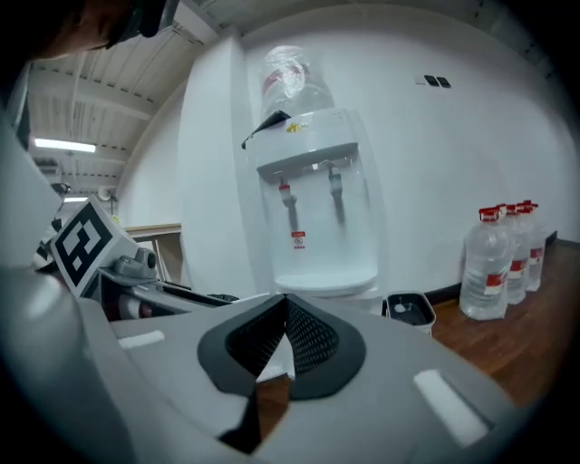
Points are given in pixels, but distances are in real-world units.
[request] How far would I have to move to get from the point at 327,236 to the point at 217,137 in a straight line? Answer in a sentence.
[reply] A straight line from the point at 327,236 to the point at 217,137 would be 0.710 m long.
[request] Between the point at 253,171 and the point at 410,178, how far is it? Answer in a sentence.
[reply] The 3D distance between the point at 410,178 and the point at 253,171 comes to 0.673 m.
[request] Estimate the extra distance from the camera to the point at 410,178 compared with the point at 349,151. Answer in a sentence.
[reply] The offset in depth of the point at 410,178 relative to the point at 349,151 is 0.233 m.
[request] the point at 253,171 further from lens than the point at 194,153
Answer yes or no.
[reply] no
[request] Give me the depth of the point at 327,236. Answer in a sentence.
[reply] Seen from the camera, the point at 327,236 lies at a depth of 0.305 m.
